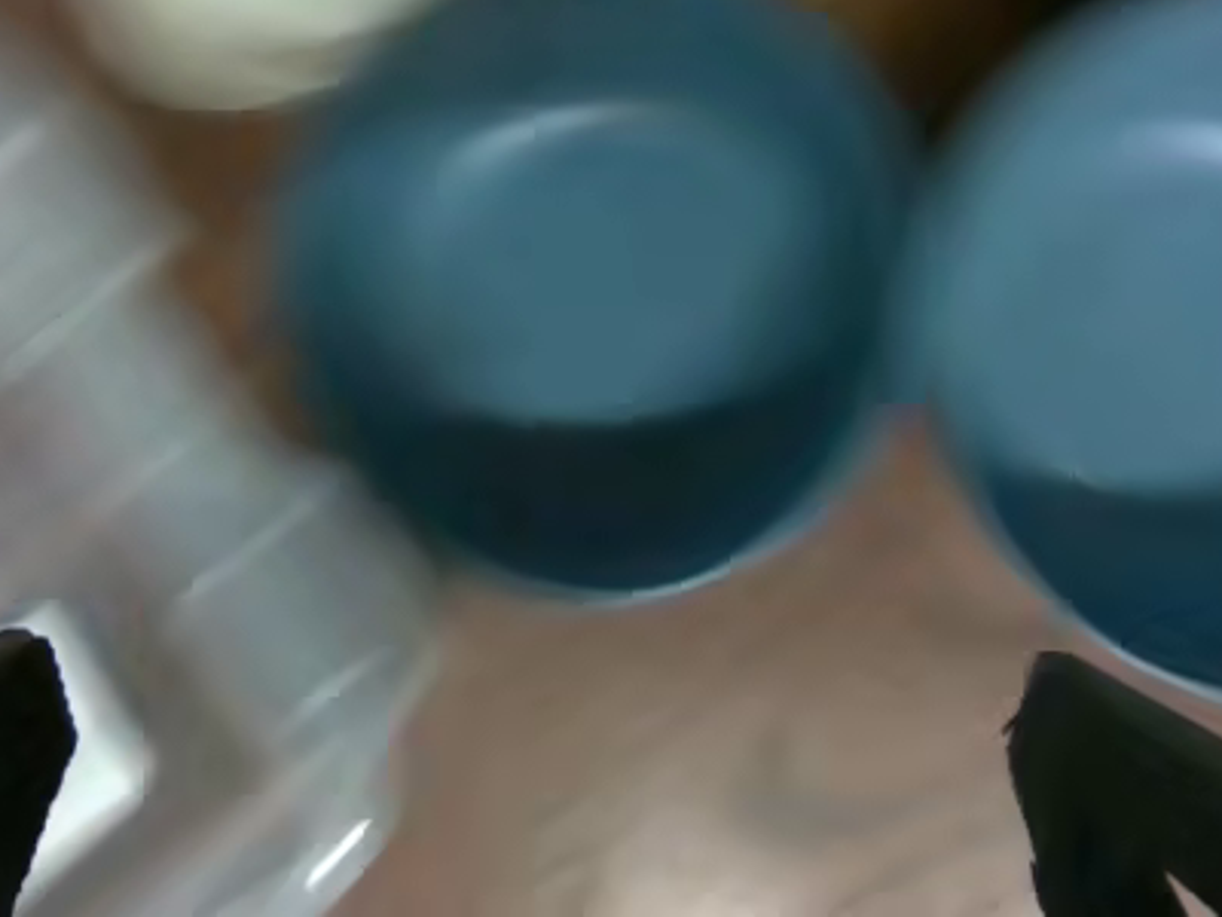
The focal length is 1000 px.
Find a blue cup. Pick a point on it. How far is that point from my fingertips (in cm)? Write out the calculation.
Where the fingertips would meet: pixel (523, 727), depth ≈ 9.5 cm
Blue cup: pixel (606, 169), depth ≈ 30.5 cm
Forward = object depth − fingertip depth = 30.5 − 9.5 = 21.0 cm
Right of the fingertips ≈ 2.5 cm
Down from the fingertips ≈ -9.4 cm
Straight-line distance = √(forward² + right² + down²) = √(21.0² + 2.5² + (-9.4)²) = 23.1 cm
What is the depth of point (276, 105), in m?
0.328
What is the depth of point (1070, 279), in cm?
27.8
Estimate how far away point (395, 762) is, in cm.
31.5
